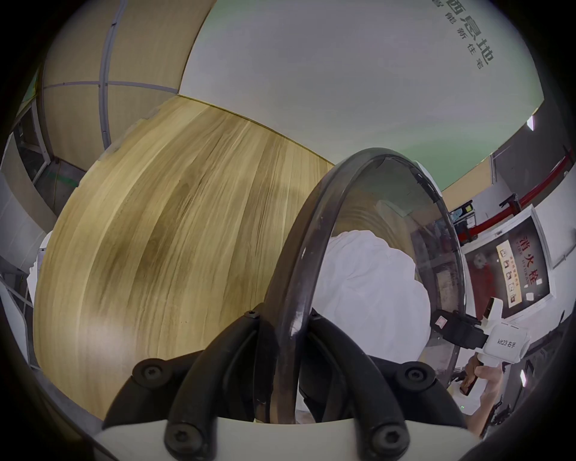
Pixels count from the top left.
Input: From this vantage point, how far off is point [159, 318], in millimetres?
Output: Approximately 172 mm.
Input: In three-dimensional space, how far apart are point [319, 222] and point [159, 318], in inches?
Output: Around 9.7 in, point to point.
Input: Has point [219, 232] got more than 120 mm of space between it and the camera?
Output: yes
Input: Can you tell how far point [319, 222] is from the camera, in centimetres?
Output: Its depth is about 9.0 cm.
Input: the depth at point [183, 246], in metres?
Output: Roughly 0.234 m from the viewpoint.
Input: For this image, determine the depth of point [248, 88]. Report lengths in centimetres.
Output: Roughly 37.0 cm.
